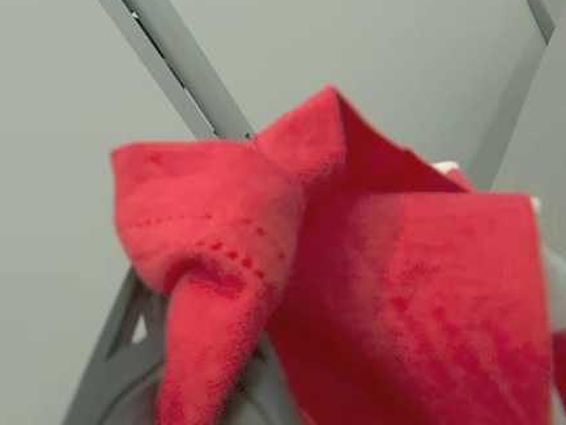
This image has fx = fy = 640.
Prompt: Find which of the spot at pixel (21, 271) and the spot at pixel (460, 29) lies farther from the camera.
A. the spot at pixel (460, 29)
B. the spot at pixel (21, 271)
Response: A. the spot at pixel (460, 29)

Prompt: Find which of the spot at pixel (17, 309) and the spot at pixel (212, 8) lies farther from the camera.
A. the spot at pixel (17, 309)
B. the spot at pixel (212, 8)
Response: B. the spot at pixel (212, 8)

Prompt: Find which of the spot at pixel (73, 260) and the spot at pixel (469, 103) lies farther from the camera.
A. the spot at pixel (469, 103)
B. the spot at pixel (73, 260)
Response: A. the spot at pixel (469, 103)

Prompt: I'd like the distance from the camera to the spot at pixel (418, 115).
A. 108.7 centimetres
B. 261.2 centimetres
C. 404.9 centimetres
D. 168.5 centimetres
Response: A. 108.7 centimetres

